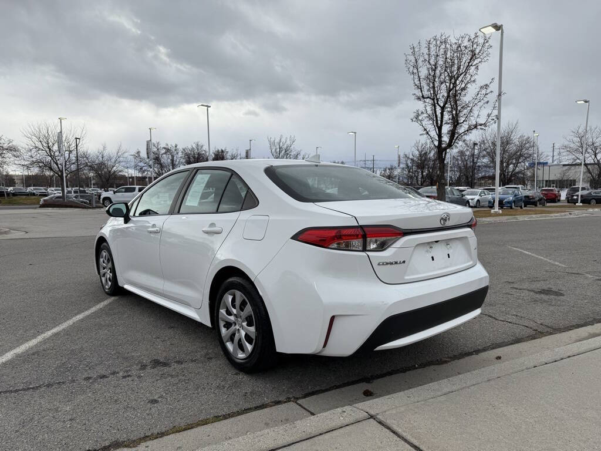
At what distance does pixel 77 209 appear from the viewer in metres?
30.8

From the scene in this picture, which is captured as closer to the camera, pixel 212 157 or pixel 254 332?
pixel 254 332

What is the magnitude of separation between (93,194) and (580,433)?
121 ft

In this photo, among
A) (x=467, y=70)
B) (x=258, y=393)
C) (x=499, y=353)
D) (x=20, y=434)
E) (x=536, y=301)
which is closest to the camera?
(x=20, y=434)

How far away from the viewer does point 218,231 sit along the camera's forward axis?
3.43 m

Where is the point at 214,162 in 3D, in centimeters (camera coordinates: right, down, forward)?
(-76, -55, 397)

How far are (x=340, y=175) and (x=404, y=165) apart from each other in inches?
2166

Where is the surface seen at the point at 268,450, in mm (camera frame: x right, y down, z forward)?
(-164, 1155, 2305)

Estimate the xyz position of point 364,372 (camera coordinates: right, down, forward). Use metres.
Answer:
(0.48, 1.10, 3.37)

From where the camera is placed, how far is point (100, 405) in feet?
9.46

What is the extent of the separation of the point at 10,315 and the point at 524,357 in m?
5.04

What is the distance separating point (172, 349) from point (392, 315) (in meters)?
2.05

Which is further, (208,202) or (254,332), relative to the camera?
(208,202)

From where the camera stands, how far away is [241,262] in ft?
10.2

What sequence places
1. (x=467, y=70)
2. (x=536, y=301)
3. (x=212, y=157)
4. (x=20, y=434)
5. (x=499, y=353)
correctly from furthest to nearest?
(x=212, y=157) → (x=467, y=70) → (x=536, y=301) → (x=499, y=353) → (x=20, y=434)

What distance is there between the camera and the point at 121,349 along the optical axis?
12.6 feet

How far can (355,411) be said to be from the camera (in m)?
2.66

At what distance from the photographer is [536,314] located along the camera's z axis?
15.6 ft

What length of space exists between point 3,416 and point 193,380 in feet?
3.80

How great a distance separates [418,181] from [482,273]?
151 feet

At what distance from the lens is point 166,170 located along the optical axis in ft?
170

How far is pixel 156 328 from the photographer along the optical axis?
4383 millimetres
